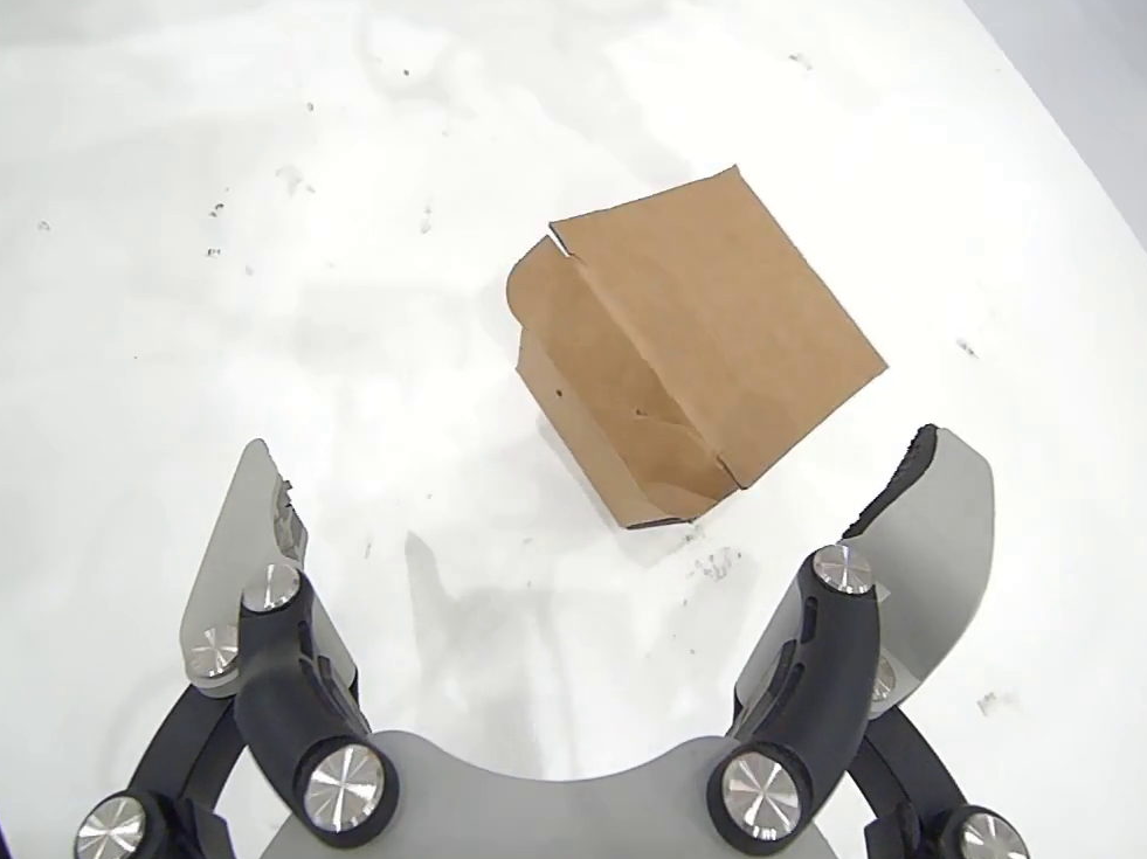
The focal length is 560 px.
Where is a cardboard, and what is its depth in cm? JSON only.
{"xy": [685, 345], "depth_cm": 14.6}
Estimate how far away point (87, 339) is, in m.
0.23
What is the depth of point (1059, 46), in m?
0.34
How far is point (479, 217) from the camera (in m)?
0.26
